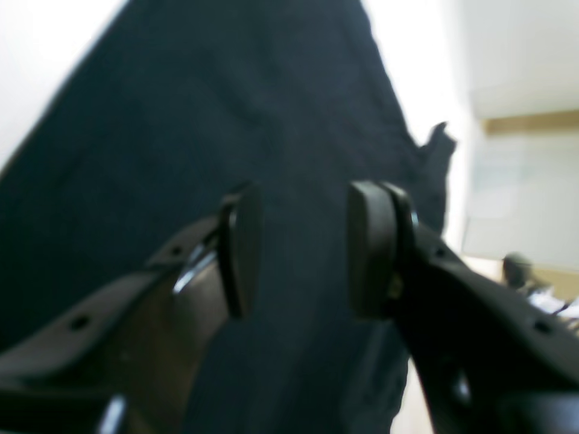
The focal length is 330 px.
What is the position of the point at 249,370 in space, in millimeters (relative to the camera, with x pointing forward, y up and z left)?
(278, -130, 33)

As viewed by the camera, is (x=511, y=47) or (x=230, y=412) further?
(x=511, y=47)

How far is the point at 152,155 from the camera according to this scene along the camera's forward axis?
20.5 centimetres

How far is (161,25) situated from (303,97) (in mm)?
133

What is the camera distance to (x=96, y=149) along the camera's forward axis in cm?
18.2

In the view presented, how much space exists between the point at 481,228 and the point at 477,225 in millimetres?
12

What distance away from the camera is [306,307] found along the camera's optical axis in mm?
327

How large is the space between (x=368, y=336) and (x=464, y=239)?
54.3 cm

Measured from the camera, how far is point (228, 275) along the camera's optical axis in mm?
97

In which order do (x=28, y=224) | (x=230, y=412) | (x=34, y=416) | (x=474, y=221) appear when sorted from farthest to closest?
(x=474, y=221)
(x=230, y=412)
(x=28, y=224)
(x=34, y=416)

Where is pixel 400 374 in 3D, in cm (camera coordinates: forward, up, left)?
(51.5, -25.4, -18.0)

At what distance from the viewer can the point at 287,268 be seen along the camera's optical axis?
30.2cm

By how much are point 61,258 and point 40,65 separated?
9.3cm

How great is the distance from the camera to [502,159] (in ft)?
2.715

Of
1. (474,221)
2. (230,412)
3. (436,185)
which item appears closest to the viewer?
(230,412)

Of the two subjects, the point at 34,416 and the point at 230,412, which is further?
the point at 230,412

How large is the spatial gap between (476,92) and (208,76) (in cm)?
76.4

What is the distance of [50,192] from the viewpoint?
168 millimetres

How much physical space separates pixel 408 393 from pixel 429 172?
0.378 metres

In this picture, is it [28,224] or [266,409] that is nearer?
[28,224]

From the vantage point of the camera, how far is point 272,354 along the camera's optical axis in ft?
0.972

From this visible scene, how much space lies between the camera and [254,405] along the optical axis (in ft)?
0.936

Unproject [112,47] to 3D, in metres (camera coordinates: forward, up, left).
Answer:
(0.182, 0.091, 0.094)
